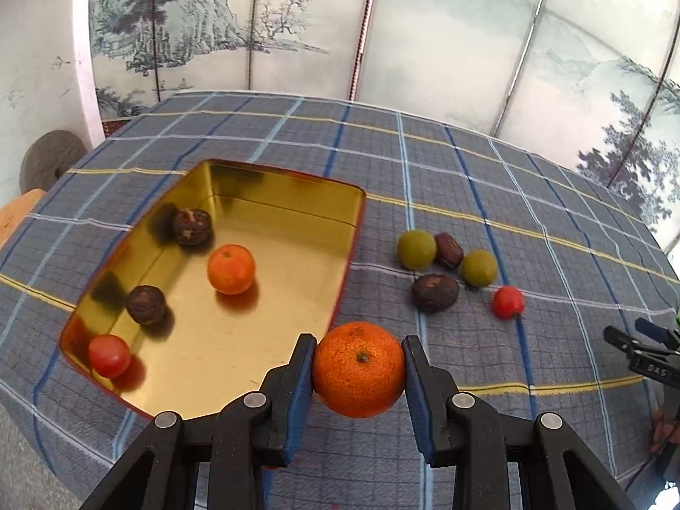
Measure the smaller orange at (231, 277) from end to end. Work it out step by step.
Physical size ≈ 4.2 cm
Edges: (231, 243), (231, 298)
Size in the image = 298 − 243 = 55 px
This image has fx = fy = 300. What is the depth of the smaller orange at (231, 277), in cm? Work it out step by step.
Distance = focal length × physical size ÷ size in the image = 300 × 4.2 ÷ 55 = 22.9 cm
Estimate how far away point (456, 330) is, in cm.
24.4
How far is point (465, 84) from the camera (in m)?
0.788
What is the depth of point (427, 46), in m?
0.716
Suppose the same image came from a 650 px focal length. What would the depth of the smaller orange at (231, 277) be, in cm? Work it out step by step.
Distance = focal length × physical size ÷ size in the image = 650 × 4.2 ÷ 55 = 49.6 cm
